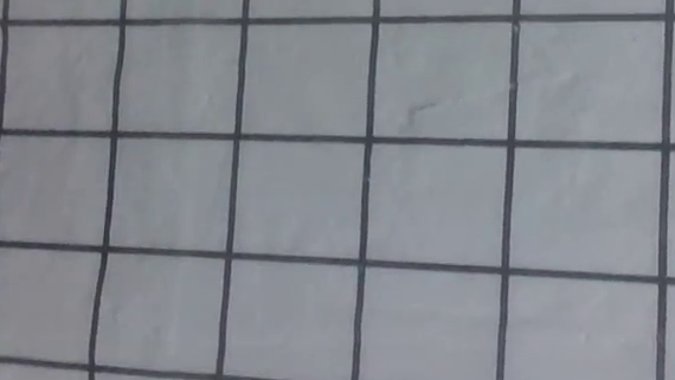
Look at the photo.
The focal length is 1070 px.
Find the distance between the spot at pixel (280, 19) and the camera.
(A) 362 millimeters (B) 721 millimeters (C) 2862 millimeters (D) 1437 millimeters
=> A
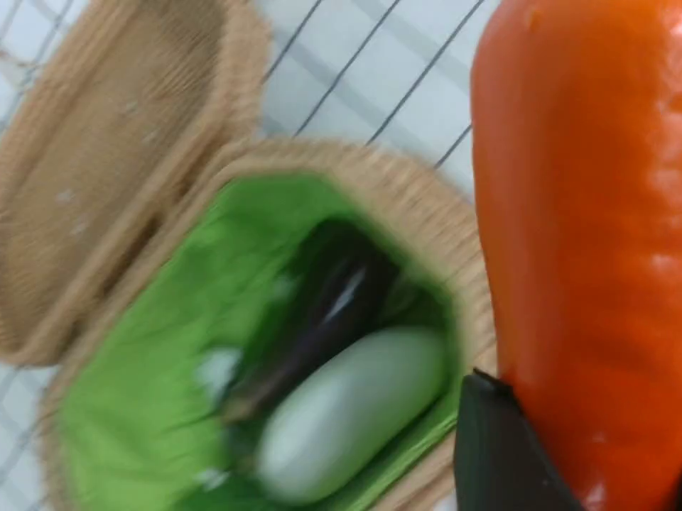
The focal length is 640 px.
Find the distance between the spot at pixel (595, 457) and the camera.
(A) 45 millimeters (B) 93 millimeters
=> B
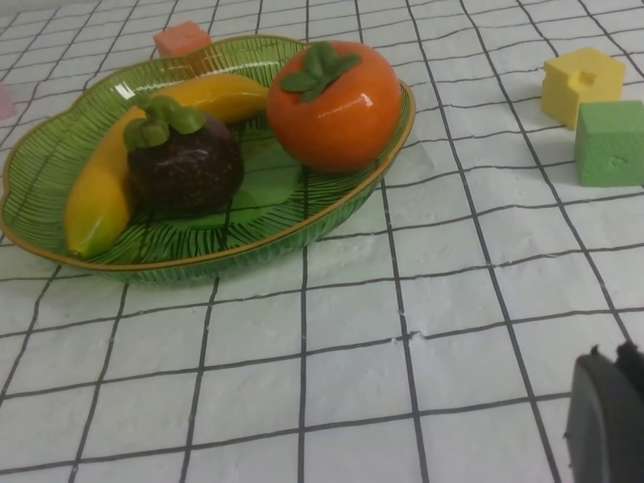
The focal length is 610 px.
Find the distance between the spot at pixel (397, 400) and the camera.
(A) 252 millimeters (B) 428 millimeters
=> A
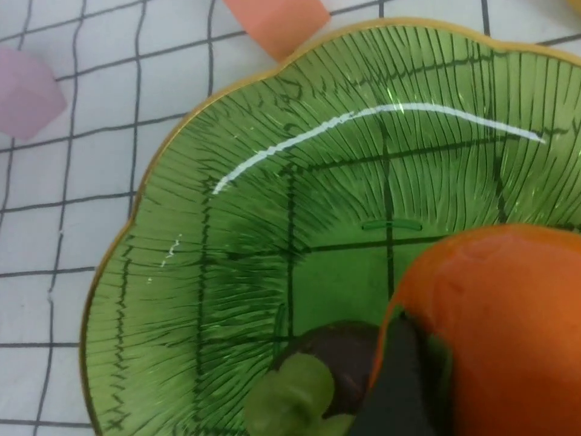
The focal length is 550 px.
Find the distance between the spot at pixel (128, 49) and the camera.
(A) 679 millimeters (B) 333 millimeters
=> B
